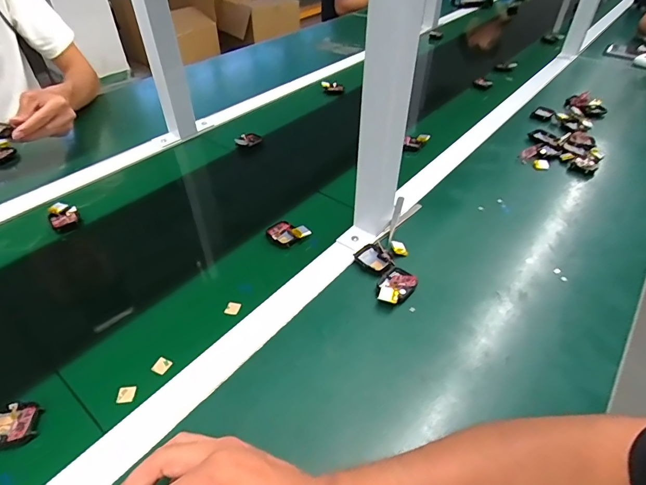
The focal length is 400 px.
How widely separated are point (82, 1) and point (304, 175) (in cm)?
202.8

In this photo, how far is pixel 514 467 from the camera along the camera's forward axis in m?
0.270

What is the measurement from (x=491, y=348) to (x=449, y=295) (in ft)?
0.256

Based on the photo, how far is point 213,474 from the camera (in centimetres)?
24.7

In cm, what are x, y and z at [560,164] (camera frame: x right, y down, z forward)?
(39.9, -13.0, 66.8)

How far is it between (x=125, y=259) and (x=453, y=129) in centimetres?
90.5

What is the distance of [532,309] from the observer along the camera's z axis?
1.486 feet

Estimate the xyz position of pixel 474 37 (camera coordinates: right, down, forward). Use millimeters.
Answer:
(817, -1106, 2147)

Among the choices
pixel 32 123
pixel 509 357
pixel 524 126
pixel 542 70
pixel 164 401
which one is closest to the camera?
pixel 164 401

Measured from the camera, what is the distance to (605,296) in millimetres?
464

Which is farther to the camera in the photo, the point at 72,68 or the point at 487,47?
the point at 487,47

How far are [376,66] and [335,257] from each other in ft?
0.748

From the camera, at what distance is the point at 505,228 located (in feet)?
1.849

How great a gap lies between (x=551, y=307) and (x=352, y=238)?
0.824 ft

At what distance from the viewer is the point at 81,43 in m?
2.160

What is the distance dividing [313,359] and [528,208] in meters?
0.397

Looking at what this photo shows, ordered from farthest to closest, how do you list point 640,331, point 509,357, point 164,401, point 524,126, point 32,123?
point 640,331
point 524,126
point 32,123
point 509,357
point 164,401

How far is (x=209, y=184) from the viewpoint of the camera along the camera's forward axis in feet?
2.751

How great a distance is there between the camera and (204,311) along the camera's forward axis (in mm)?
458

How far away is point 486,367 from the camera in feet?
1.325

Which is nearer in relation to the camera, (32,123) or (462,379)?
(462,379)

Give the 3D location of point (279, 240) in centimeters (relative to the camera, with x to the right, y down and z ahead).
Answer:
(-5.8, -0.3, 53.6)

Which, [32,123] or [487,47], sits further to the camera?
[487,47]
